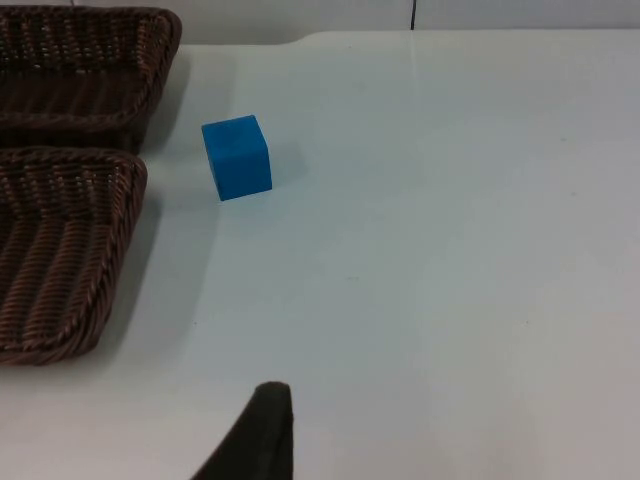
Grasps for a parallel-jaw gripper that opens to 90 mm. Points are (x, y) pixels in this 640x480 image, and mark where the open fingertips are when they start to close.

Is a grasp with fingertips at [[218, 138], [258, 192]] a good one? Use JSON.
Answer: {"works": true}

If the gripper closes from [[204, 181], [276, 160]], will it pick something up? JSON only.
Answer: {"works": true}

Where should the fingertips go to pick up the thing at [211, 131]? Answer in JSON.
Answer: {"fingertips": [[198, 172], [276, 155]]}

